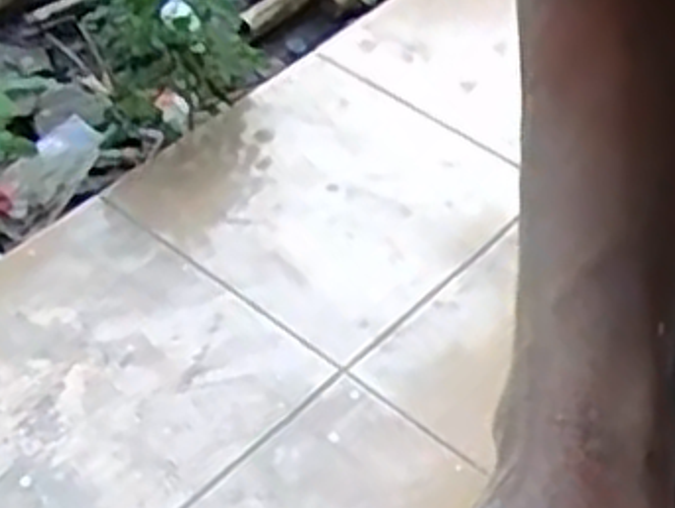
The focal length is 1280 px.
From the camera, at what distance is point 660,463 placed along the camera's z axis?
348mm

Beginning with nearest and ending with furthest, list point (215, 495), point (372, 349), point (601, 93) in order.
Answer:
point (601, 93)
point (215, 495)
point (372, 349)

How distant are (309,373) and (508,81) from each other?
0.560 metres

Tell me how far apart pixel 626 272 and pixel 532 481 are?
65mm

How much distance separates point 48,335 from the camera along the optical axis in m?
1.390

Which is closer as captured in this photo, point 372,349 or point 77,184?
point 372,349

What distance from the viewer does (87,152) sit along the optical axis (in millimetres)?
1604

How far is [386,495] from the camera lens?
4.145 feet

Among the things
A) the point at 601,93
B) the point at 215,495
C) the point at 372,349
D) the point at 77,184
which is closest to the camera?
the point at 601,93

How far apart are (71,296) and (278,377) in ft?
0.851

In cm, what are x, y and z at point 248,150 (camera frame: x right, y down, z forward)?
(-11.7, -13.7, 168.9)

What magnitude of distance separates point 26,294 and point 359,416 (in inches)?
16.05

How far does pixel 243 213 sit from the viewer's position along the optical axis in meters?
1.557

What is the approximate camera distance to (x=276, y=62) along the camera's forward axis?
172.1 centimetres

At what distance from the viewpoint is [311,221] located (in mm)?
1550

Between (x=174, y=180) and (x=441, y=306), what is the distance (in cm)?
40.0

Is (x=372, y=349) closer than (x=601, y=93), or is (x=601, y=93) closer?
(x=601, y=93)

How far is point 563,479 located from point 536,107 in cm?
12.4

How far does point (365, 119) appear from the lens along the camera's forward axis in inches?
66.23

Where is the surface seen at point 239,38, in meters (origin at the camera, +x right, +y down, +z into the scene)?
(-0.129, -0.284, 1.671)

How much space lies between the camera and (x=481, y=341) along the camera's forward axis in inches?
55.46

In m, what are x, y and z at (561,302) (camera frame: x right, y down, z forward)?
(0.062, 0.013, 0.368)
